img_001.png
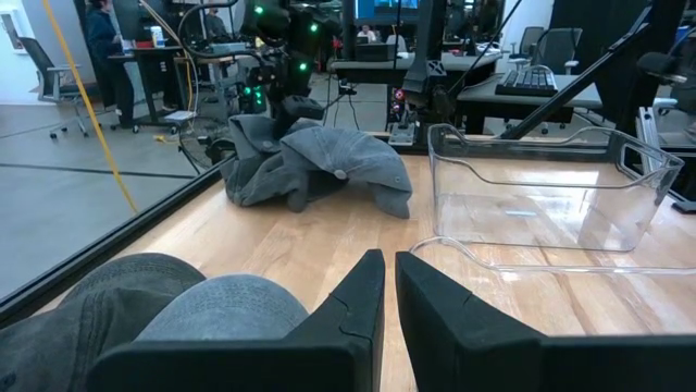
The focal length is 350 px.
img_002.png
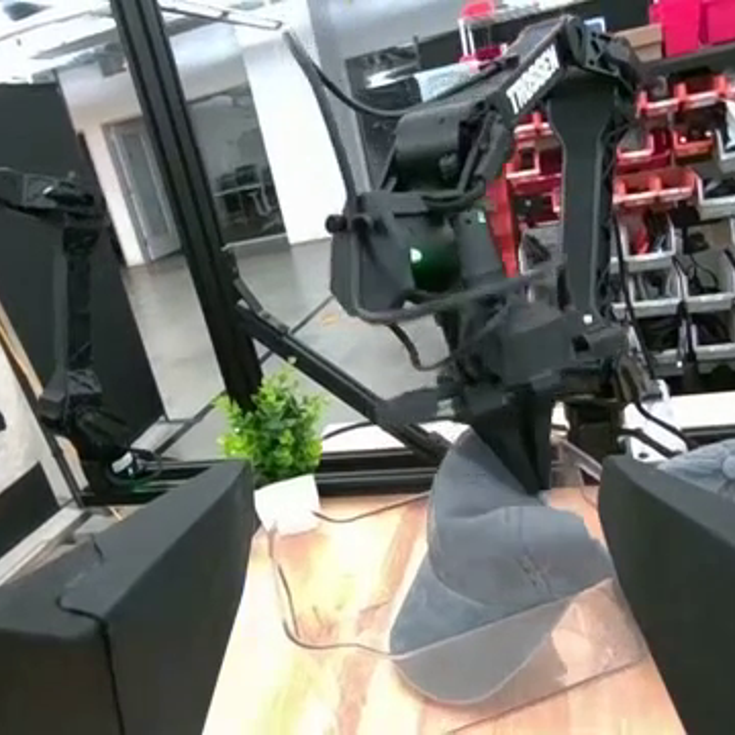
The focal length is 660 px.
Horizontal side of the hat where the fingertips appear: left
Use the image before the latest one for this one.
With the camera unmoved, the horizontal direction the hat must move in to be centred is right.
